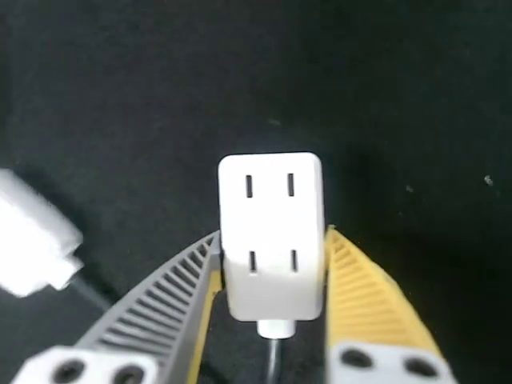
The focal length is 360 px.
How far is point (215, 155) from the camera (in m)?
0.14
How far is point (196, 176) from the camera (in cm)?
14.7
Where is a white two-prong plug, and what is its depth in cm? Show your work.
Pixel: (270, 194)
Edges: (269, 153), (278, 338)
Size in pixels = √((278 − 269)² + (338 − 153)²) = 185 px
Physical size ≈ 5.6 cm
Distance from the camera = focal length × physical size ÷ size in pixels = 360 × 5.6 ÷ 185 = 10.9 cm
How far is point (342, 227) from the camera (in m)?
0.14
